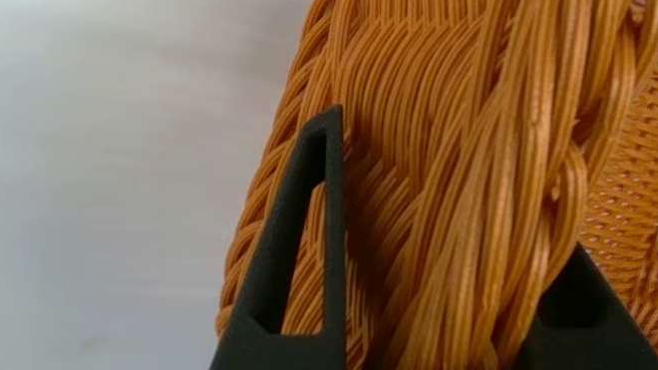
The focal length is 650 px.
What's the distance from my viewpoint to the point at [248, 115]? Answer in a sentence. In camera coordinates, the point at [248, 115] has a depth of 22.2 centimetres.
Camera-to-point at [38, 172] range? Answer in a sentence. The distance between the lens and the point at [38, 172] is 19.3 centimetres.
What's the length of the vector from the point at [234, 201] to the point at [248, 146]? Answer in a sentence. distance from the point at [234, 201] to the point at [248, 146] is roughly 2.0 centimetres
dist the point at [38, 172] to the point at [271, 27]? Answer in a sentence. The 3D distance between the point at [38, 172] and the point at [271, 27] comes to 8.5 centimetres.
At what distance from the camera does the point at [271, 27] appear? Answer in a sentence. From the lens, the point at [271, 27] is about 21.6 centimetres away.
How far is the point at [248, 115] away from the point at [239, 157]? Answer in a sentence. A string stretched from the point at [248, 115] to the point at [239, 157] would measure 1.5 centimetres.
